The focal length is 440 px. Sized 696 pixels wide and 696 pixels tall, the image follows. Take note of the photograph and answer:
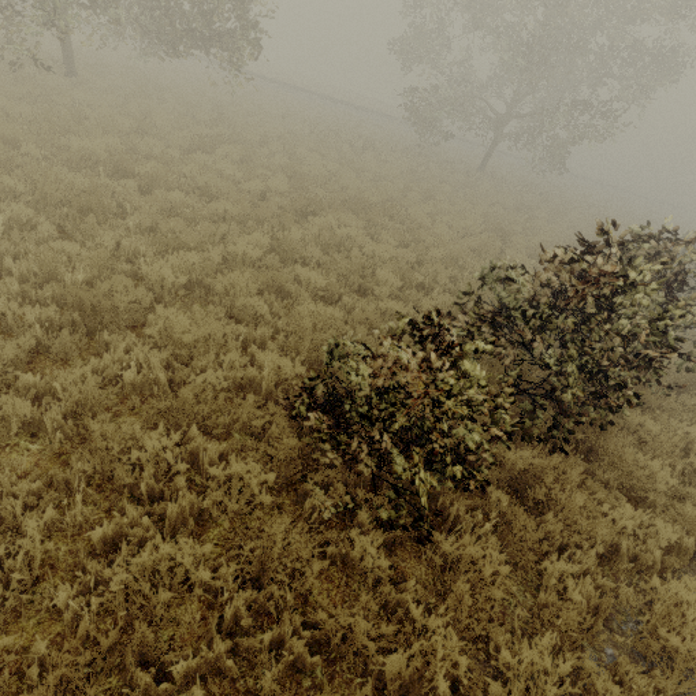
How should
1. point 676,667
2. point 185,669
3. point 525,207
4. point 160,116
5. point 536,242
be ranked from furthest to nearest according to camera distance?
point 525,207 → point 536,242 → point 160,116 → point 676,667 → point 185,669

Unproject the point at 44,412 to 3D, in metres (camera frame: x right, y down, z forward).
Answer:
(-2.90, 0.62, 4.18)

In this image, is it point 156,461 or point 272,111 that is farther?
point 272,111

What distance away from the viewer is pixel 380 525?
4.18 m

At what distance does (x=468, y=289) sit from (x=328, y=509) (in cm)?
396

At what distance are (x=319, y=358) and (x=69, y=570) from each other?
383 centimetres

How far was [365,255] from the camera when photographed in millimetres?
9909

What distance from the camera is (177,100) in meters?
18.7

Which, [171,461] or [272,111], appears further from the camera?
[272,111]

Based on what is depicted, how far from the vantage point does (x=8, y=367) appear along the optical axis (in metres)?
4.68

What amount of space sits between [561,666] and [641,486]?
3.52m

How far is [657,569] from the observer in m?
4.85

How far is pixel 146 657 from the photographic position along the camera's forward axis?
9.80 ft

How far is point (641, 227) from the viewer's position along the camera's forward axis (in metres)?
7.78

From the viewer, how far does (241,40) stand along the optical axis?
16.6 m

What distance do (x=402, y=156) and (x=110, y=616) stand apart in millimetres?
24367

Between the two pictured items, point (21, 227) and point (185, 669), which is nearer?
point (185, 669)

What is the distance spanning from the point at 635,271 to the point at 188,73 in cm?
2837

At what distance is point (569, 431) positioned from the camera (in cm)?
528

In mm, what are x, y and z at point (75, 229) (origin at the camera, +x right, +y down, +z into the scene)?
(-4651, -2026, 7583)

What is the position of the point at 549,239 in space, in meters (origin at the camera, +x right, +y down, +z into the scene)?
(7.75, -4.15, 16.95)

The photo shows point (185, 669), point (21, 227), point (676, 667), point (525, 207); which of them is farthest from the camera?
point (525, 207)
